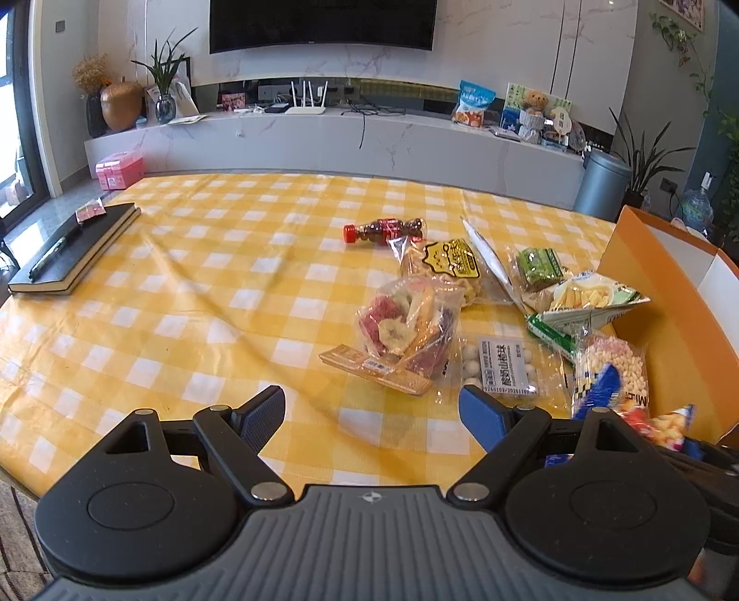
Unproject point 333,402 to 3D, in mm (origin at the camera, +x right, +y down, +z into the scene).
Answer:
(-31, 72, 250)

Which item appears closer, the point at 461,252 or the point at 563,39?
the point at 461,252

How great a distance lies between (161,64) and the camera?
4.588ft

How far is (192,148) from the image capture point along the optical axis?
63.42 inches

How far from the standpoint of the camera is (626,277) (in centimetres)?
31.7

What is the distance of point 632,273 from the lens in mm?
305

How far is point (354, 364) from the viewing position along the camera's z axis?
0.756ft

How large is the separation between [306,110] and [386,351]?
1.706 meters

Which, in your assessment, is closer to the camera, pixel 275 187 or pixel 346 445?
pixel 346 445

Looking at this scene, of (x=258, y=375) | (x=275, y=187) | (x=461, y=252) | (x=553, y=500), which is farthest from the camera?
(x=275, y=187)

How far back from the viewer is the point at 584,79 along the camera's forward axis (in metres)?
1.352

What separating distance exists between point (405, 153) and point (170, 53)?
62.99 inches

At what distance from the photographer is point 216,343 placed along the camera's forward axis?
281 mm

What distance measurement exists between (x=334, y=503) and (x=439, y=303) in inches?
8.60

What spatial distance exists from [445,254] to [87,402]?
0.379m

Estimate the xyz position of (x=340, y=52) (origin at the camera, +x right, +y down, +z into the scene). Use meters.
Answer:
(-0.188, -1.350, 1.466)

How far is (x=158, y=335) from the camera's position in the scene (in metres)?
0.282

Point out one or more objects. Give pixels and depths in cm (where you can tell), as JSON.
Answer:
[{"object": "yellow checked cloth", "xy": [185, 301], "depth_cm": 31.8}, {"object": "small red-capped bottle", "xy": [384, 230], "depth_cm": 39.8}, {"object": "pen", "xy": [56, 250]}, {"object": "puffed snack bag", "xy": [629, 367], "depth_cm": 24.3}, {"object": "orange box", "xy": [665, 287], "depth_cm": 24.2}, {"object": "white TV bench", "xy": [324, 139], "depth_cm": 156.5}]
